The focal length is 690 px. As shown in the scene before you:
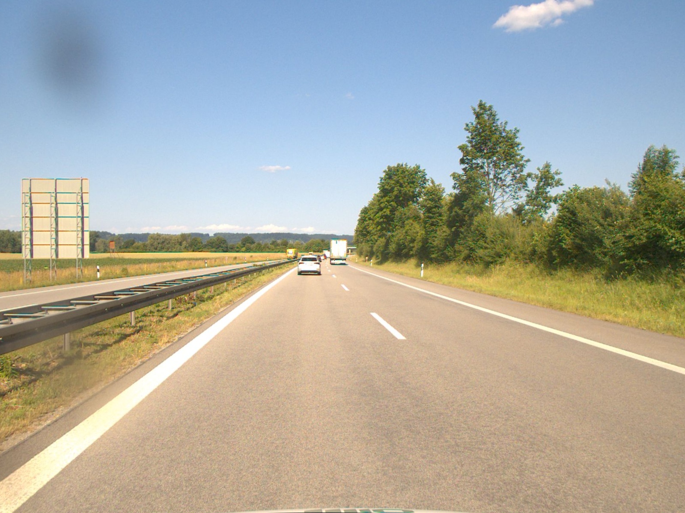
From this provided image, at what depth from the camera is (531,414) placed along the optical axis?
6.90m

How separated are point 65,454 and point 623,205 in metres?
27.1

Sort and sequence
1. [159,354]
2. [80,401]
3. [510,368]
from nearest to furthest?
[80,401] < [510,368] < [159,354]

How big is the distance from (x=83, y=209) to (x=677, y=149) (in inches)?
1584

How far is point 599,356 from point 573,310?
1087cm

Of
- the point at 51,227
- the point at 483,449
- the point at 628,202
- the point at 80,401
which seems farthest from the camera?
the point at 51,227

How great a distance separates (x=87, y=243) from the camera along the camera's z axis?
52.0 metres

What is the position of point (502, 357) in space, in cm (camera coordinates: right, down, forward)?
(249, 149, 1082)

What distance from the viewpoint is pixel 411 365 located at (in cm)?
976

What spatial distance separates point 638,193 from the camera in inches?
996

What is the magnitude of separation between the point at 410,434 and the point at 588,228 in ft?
86.3

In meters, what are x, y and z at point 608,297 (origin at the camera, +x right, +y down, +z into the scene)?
(9.34, 1.38, 24.63)

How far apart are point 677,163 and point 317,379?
94.4 ft

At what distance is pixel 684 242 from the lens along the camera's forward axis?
72.2 ft

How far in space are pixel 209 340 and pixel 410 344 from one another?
140 inches

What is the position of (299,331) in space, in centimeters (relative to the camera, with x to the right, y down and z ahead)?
(-88, 145, 1401)

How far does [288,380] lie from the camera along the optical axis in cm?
844

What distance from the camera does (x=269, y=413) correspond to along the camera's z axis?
22.1 ft

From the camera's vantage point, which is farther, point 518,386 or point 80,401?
point 518,386

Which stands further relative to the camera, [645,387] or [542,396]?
[645,387]

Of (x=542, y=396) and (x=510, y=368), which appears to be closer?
(x=542, y=396)

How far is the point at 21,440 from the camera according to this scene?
5623mm

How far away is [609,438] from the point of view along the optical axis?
5.95 metres
